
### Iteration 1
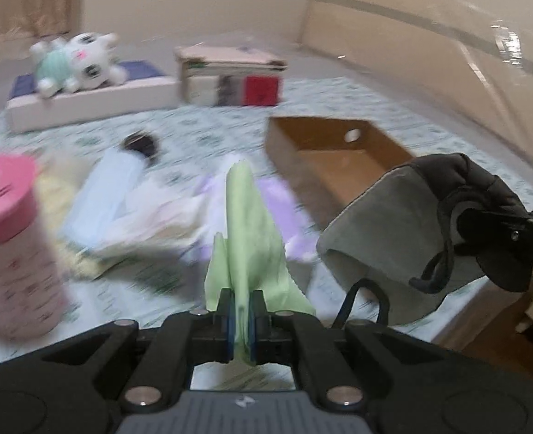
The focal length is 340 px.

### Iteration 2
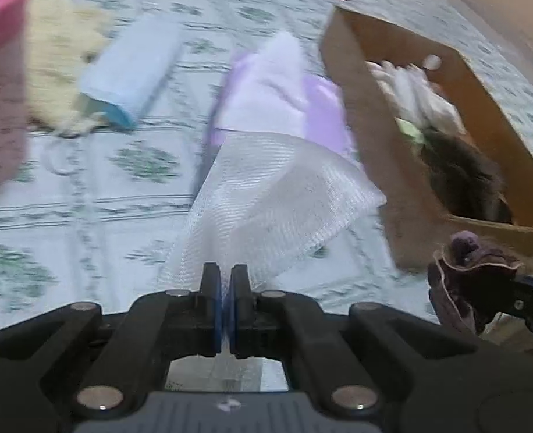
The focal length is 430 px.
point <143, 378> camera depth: 7 centimeters
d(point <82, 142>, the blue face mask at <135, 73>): 8 centimeters
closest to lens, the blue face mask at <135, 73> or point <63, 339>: Point <63, 339>
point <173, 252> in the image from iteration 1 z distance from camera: 28 centimeters
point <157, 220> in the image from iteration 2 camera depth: 29 centimeters
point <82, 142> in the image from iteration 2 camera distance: 30 centimeters
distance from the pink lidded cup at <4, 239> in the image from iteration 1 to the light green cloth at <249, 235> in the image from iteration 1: 17 centimeters
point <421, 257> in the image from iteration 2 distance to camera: 33 centimeters
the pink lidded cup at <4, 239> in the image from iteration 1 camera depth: 18 centimeters
